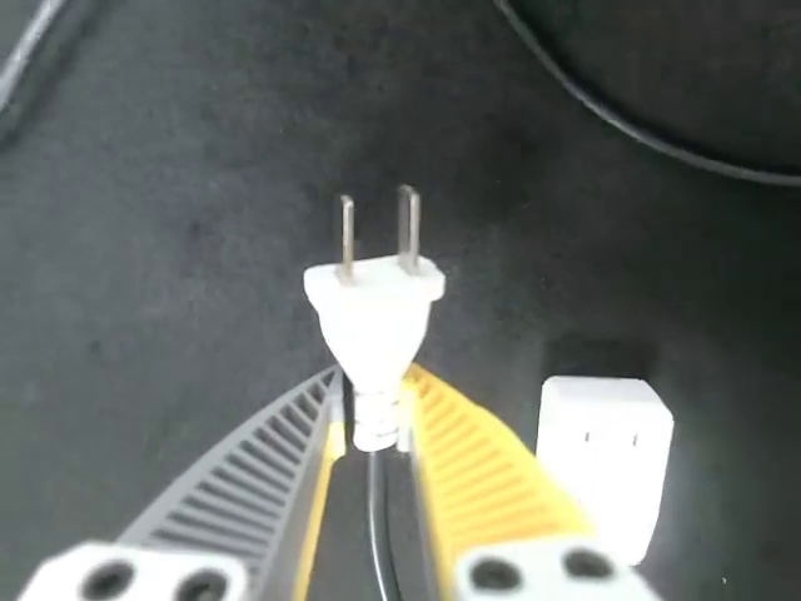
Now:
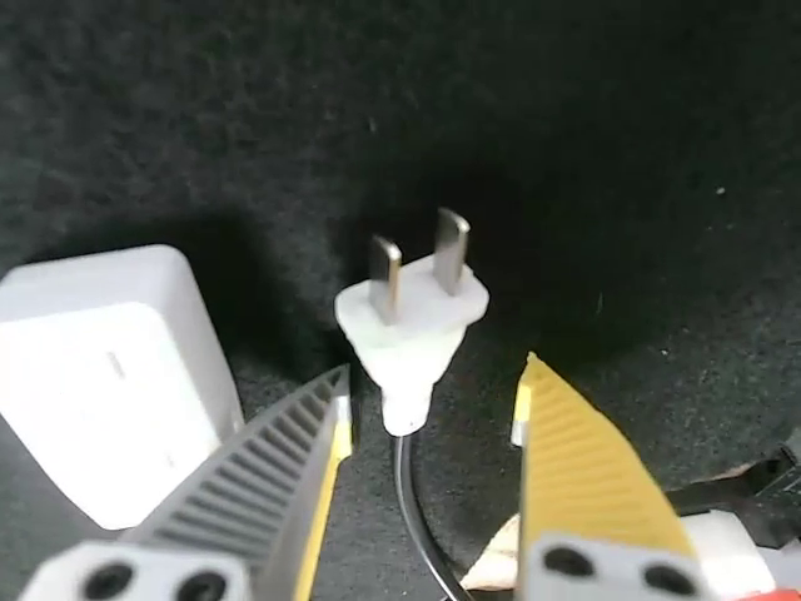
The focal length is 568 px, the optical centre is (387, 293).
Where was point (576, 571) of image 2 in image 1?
on the gripper
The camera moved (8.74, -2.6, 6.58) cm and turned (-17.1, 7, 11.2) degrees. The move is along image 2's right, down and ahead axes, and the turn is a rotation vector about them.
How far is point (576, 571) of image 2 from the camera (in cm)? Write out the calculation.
Same point in image 1: it moves with the camera, so can't triangulate
Depth by eye: about 7.6 cm
